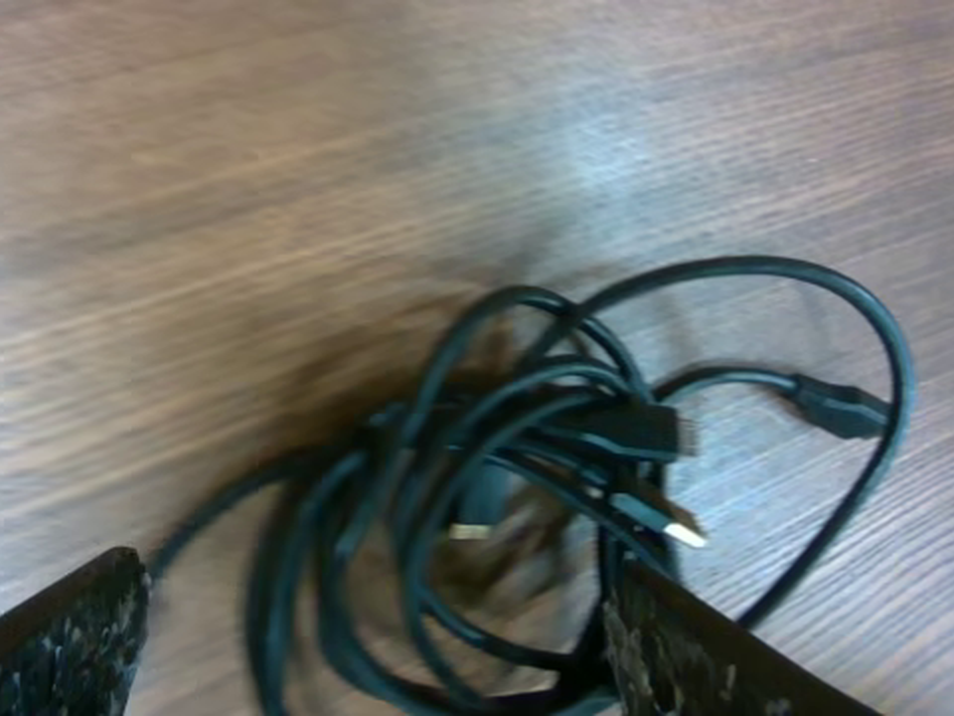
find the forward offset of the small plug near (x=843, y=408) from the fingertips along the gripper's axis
~13.1 cm.
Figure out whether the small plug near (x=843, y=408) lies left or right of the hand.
Right.
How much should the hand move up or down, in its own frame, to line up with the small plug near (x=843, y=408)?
Down: 4.6 cm.
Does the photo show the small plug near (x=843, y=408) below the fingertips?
No.
